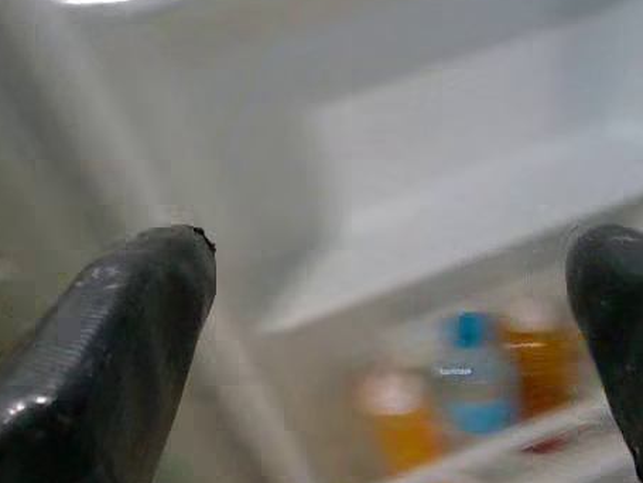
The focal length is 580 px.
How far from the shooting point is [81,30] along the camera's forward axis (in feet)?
0.784

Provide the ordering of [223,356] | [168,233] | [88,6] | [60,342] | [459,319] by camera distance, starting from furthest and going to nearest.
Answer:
1. [459,319]
2. [223,356]
3. [88,6]
4. [168,233]
5. [60,342]

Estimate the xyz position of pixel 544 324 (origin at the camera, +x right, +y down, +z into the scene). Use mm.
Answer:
(190, 70, 481)

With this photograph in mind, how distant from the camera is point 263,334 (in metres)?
0.363

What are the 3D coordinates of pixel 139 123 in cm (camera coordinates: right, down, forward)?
(-8.7, -5.6, 27.8)

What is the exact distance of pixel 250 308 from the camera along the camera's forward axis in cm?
37.2

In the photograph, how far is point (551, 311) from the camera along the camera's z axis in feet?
1.578

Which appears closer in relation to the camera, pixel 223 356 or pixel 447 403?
pixel 223 356

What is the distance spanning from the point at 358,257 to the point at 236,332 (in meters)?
0.097

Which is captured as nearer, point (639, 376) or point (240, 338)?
point (639, 376)

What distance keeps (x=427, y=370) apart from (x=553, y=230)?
0.165 meters

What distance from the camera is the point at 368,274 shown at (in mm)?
386

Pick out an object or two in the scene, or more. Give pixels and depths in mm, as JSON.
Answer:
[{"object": "blue-capped bottle", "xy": [469, 369], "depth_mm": 480}]

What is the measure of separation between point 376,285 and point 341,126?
0.109m

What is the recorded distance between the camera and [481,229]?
0.397 metres

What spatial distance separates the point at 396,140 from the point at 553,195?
0.120 m

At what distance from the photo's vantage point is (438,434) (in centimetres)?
50.3

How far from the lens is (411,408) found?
478mm
